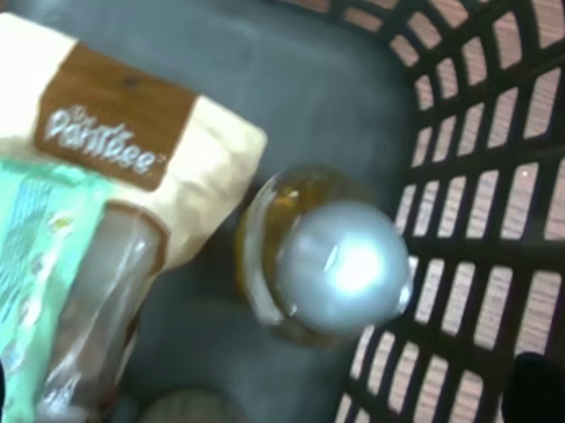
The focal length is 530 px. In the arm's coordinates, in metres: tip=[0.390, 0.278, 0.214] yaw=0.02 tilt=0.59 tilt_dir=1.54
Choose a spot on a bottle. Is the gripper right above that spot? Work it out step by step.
Bottle: pixel (322, 252)
Spot straight below the gripper: (230, 296)
Gap right in the picture ≈ 0.018 m
Gap up in the picture ≈ 0.023 m
Picture right, in the arm's axes = (cos(yaw), sin(yaw)) = (cos(0.02), sin(0.02)) = (1.000, 0.020)
Picture up, in the arm's axes = (-sin(yaw), cos(yaw)) = (-0.020, 1.000)
Move = gap right × picture right + gap up × picture up = 0.018 × (1.000, 0.020) + 0.023 × (-0.020, 1.000) = (0.018, 0.023) m
Target = tip + move = (0.390, 0.278) + (0.018, 0.023) = (0.408, 0.301) m
Length of the move = √(0.018² + 0.023²) = 0.029 m
Lined up (within 0.02 m)? 0.029 ≥ 0.02, so no
